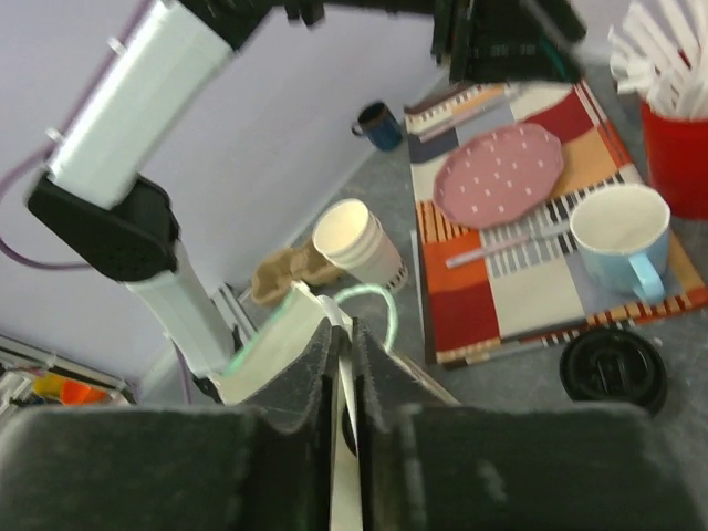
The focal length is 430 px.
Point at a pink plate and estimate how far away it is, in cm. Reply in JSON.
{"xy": [507, 168], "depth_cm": 65.5}
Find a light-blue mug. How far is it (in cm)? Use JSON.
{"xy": [621, 221], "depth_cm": 45.3}
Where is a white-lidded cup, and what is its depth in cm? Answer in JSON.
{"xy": [350, 238], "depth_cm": 58.3}
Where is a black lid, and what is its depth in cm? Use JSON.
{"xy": [608, 365], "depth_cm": 41.0}
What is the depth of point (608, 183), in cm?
55.8
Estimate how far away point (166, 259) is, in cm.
42.1
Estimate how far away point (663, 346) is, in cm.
43.8
